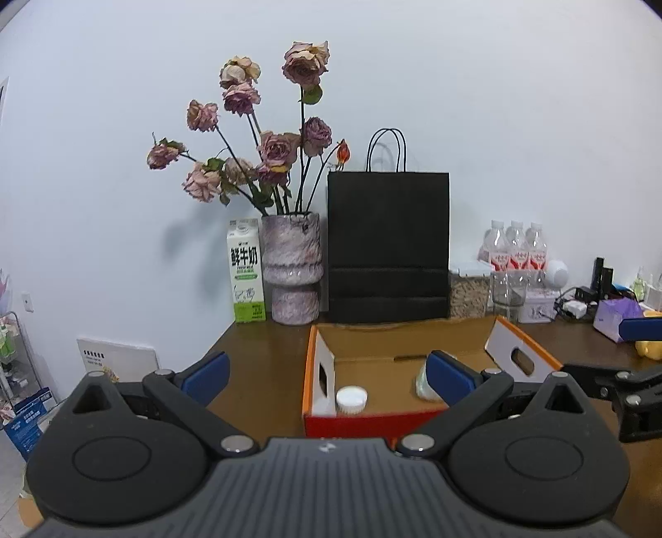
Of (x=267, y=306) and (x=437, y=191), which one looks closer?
(x=437, y=191)

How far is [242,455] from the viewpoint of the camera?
5.6cm

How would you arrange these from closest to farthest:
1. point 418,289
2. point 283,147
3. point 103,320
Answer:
point 283,147
point 418,289
point 103,320

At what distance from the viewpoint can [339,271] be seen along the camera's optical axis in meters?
0.645

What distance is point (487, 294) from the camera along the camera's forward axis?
636mm

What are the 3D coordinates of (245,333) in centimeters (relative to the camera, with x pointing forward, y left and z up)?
(64.3, 17.8, -12.1)

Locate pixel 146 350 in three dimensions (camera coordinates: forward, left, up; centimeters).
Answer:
(86.9, 60.0, -24.2)

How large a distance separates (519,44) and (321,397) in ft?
3.253

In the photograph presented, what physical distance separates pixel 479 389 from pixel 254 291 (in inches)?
25.31

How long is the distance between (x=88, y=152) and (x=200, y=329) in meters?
0.710

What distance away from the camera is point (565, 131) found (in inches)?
23.94

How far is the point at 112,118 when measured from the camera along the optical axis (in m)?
0.695

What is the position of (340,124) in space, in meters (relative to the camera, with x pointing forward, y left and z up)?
(0.672, -0.028, 0.362)

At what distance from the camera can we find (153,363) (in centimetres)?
87.9

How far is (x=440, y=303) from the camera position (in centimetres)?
63.8

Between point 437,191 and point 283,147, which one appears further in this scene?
point 437,191

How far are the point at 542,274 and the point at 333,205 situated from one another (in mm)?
566

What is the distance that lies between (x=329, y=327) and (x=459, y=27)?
82.9 cm

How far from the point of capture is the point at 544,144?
0.628m

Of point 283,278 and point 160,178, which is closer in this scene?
point 283,278

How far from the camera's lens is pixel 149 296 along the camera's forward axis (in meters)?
0.826

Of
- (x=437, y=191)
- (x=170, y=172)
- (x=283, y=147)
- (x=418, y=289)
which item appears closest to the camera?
(x=283, y=147)

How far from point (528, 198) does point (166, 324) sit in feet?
3.571
